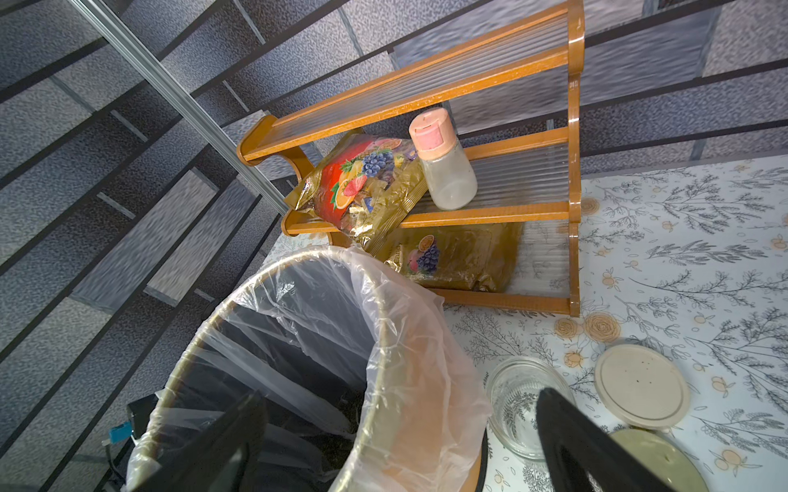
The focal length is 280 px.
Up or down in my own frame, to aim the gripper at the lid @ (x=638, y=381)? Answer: down
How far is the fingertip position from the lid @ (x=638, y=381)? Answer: ~0.350 m
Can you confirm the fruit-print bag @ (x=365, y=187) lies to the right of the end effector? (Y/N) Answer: N
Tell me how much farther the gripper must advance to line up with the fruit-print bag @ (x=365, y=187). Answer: ~0.344 m
